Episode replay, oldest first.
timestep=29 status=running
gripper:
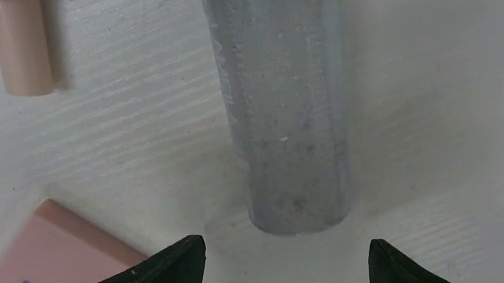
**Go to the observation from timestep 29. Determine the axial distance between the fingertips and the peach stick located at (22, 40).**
2.3 cm.

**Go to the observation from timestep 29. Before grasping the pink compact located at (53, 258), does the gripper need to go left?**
Yep.

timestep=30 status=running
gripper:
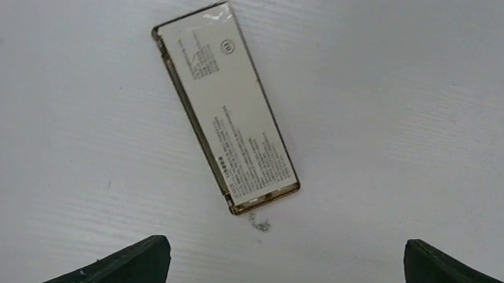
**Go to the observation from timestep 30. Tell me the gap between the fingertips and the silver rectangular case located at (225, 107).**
13.2 cm.

